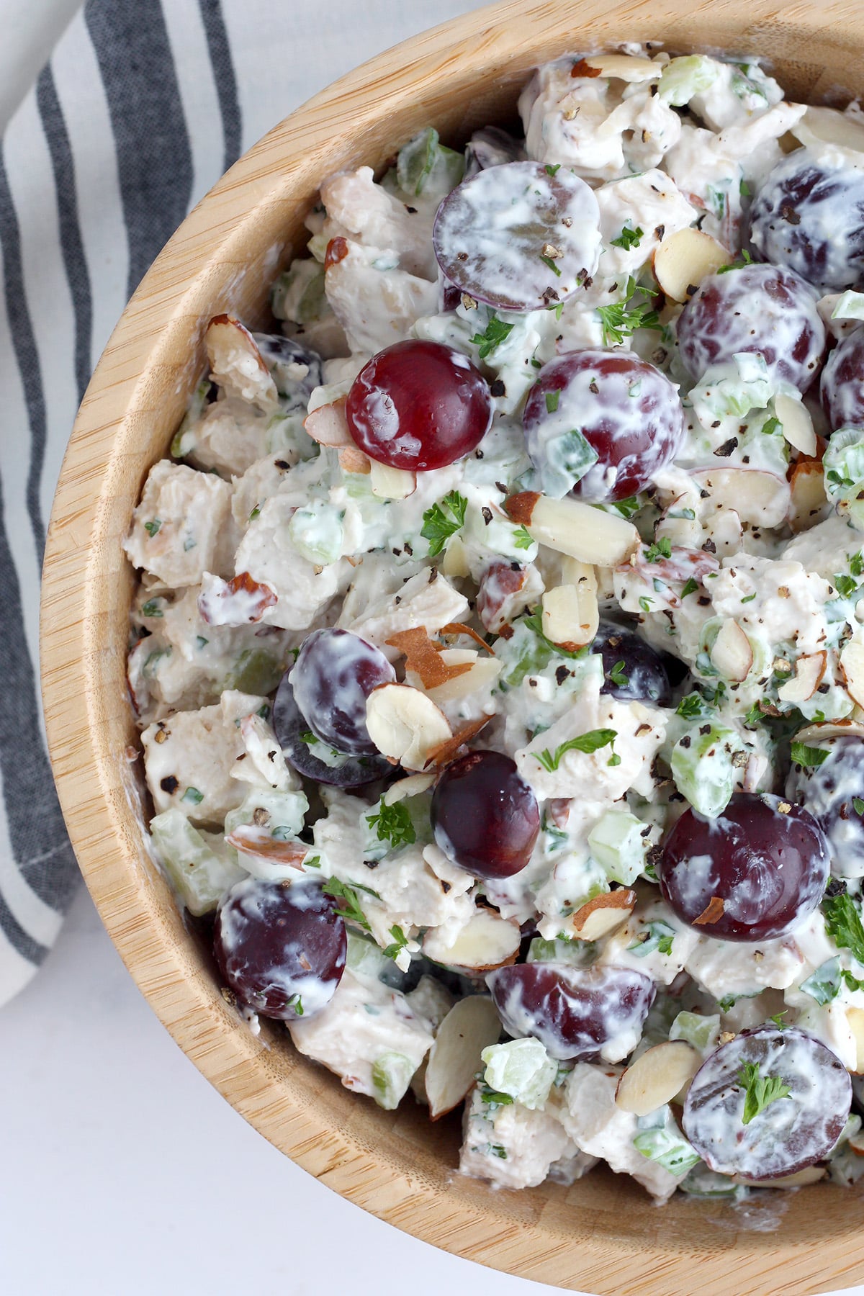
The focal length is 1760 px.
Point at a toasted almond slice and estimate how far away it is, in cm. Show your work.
Position in the image: (575, 528)
Opposite edges: (507, 503), (635, 550)
Size in pixels = √((635 - 507)² + (550 - 503)²) = 136 px
Physical size ≈ 1.8 cm
Distance = focal length · physical size / size in pixels = 1760 · 1.8 / 136 = 23.3 cm
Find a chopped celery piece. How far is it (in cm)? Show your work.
Position in the image: (194, 861)
Opposite edges: (160, 814), (220, 898)
Size in pixels = √((220 - 160)² + (898 - 814)²) = 103 px
Physical size ≈ 1.4 cm
Distance = focal length · physical size / size in pixels = 1760 · 1.4 / 103 = 23.9 cm
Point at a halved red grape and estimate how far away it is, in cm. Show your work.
Position in the image: (780, 1117)
Opposite edges: (688, 1138), (844, 1069)
Size in pixels = √((844 - 688)² + (1138 - 1069)²) = 171 px
Physical size ≈ 2.2 cm
Distance = focal length · physical size / size in pixels = 1760 · 2.2 / 171 = 22.6 cm
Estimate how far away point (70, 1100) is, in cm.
31.0
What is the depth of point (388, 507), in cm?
23.2
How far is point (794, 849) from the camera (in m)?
0.220
